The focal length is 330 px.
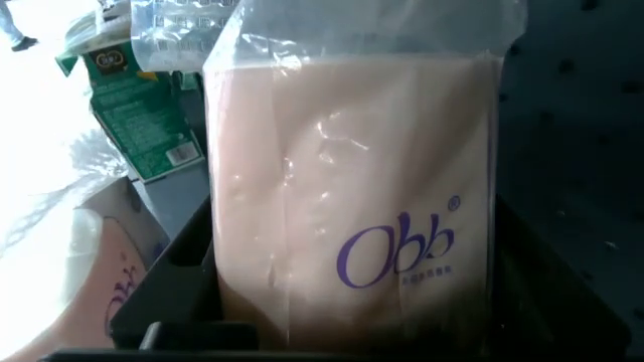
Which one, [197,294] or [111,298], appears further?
[111,298]

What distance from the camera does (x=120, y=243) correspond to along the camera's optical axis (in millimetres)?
182

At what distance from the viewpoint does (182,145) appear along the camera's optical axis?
49.3cm

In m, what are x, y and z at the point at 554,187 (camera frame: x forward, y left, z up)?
(0.205, -0.147, -0.004)

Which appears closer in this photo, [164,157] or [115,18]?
[115,18]

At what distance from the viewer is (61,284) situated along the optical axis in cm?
14.4

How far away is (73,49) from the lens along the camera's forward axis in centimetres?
36.1

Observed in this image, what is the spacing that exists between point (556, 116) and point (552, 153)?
2.3cm

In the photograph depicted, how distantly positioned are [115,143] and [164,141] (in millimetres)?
62

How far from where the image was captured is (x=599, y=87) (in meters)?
0.17

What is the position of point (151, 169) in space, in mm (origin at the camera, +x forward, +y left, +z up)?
(492, 259, 17)

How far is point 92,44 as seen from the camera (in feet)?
1.21

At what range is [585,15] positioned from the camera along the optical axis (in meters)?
0.16

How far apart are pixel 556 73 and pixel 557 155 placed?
49 millimetres

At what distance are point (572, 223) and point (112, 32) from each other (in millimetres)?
482

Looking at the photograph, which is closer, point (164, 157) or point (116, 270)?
point (116, 270)

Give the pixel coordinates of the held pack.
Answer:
[351, 191]

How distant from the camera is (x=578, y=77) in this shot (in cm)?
17.5
